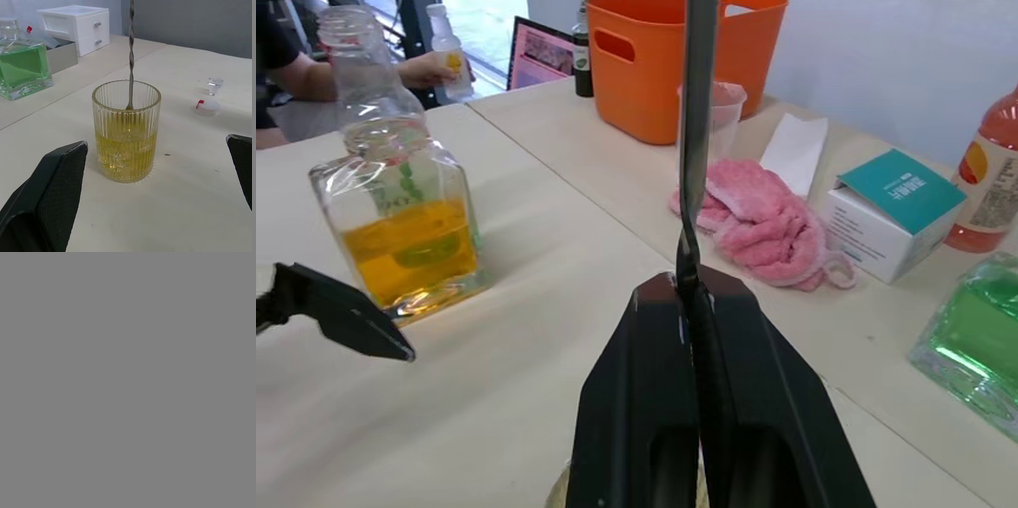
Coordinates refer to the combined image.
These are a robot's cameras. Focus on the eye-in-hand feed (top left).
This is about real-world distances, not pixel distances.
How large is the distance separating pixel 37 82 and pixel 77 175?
0.367 metres

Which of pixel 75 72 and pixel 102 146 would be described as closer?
pixel 102 146

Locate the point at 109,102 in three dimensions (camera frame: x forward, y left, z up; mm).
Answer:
(228, 18, 26)

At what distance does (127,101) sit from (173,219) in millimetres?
133

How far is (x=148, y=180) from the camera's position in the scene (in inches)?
9.40

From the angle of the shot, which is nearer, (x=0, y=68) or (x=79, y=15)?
(x=0, y=68)

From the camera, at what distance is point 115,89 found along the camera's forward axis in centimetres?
23.0

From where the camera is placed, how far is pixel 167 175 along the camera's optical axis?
245 millimetres

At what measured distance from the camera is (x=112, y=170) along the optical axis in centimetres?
23.2

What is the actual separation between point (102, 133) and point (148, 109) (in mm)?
55

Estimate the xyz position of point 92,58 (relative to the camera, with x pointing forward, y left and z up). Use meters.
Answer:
(0.590, 0.095, 0.190)

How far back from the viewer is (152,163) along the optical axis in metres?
0.245

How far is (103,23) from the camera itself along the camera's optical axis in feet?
2.020

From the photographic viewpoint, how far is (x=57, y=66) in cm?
49.2

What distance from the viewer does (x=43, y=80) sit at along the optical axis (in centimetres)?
41.3

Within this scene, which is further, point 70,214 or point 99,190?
point 99,190

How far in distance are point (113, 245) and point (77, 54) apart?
525mm

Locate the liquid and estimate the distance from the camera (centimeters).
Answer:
[126, 152], 21.3 centimeters
